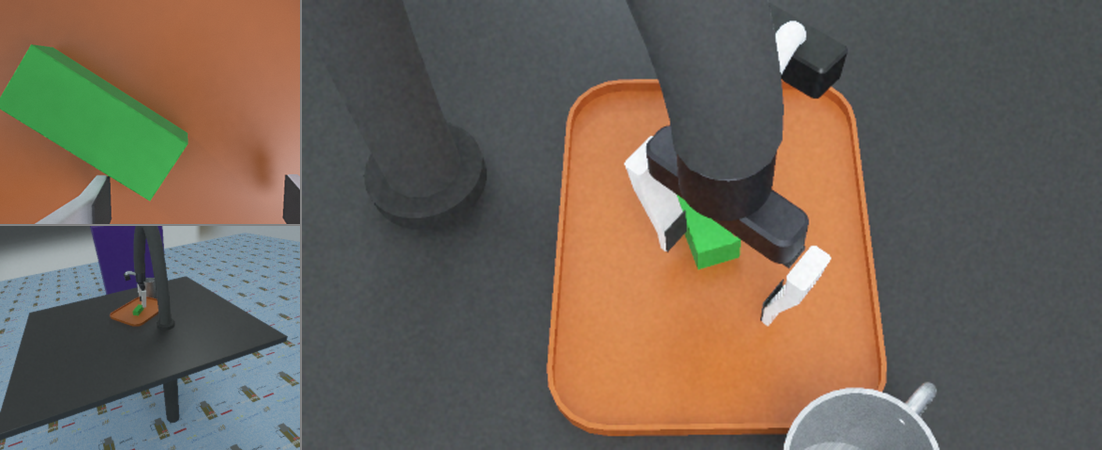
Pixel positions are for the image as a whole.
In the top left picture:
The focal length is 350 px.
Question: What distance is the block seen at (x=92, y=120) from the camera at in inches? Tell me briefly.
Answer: Looks like 6.3 inches.

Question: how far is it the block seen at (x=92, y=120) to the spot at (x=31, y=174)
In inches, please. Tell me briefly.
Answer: About 2.4 inches.

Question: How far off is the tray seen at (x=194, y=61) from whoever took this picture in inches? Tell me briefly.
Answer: That's 7.0 inches.

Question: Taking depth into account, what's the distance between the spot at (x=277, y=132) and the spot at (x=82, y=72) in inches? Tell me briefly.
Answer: 4.1 inches or so.

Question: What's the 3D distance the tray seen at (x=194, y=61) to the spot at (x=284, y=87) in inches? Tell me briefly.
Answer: roughly 1.9 inches

